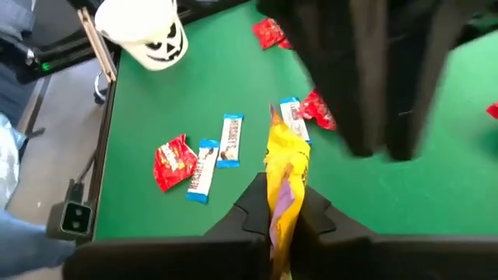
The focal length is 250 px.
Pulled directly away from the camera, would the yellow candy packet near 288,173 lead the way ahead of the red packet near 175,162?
no
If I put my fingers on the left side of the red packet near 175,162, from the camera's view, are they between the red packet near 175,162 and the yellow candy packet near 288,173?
no
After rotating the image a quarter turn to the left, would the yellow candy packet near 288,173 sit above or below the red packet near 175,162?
above
